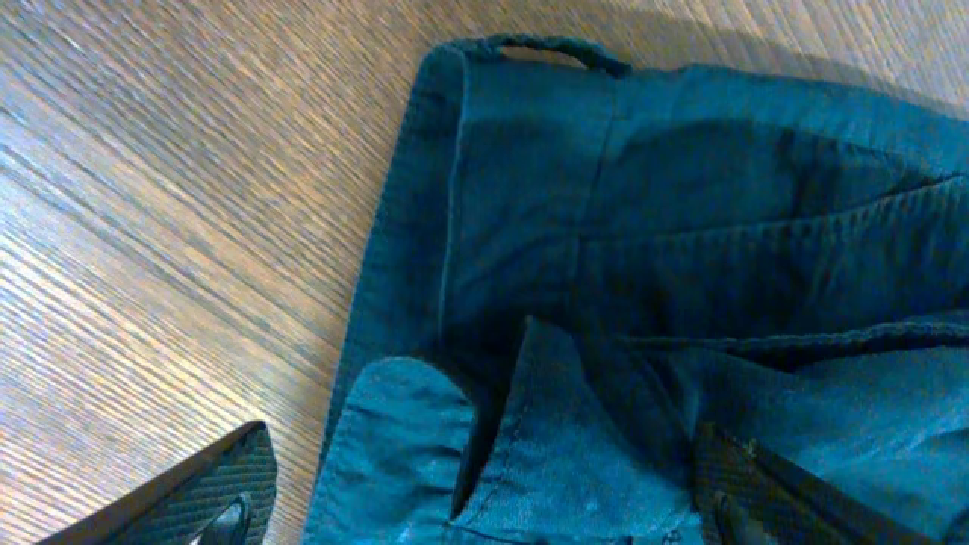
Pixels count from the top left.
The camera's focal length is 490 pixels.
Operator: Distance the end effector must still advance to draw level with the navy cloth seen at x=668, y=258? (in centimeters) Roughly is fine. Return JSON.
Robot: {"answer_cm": 8}
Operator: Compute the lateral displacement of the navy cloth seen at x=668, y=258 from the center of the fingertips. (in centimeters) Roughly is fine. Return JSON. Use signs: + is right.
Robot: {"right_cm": 6}
